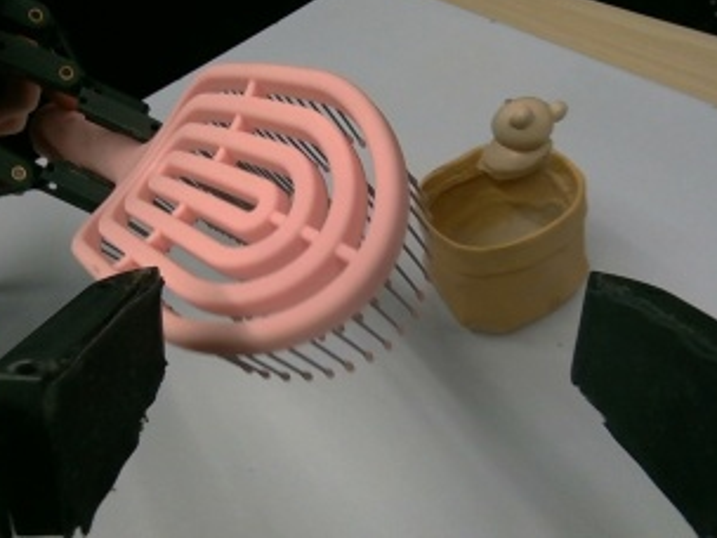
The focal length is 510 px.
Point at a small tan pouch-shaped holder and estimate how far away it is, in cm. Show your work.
Position in the image: (508, 265)
Endpoints: (427, 241), (582, 236)
Size in the image = √((582 - 427)² + (241 - 236)²) = 155 px
Actual size ≈ 7.1 cm
Distance from the camera = focal length · actual size / size in the image = 510 · 7.1 / 155 = 23.4 cm
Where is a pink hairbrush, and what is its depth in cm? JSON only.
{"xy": [260, 204], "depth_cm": 15.0}
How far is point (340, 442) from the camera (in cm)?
26.6
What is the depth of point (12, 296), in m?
0.410
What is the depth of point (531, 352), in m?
0.268
